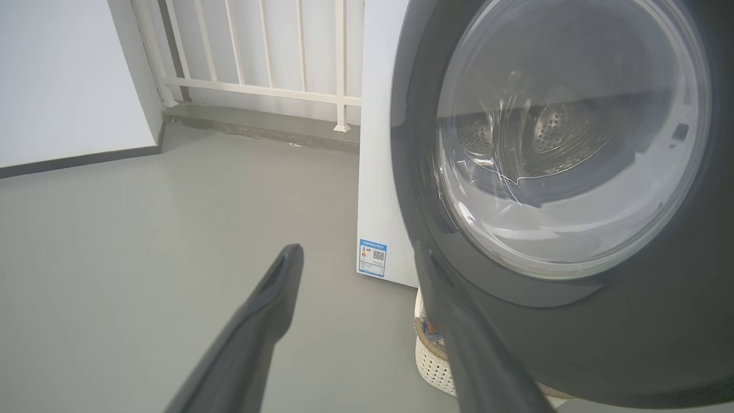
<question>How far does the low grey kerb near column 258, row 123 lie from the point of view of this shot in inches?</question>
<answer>54.3 inches.</answer>
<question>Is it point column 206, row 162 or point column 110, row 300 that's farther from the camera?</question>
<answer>Point column 206, row 162.</answer>
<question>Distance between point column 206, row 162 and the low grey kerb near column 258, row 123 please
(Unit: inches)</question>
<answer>12.0 inches.</answer>
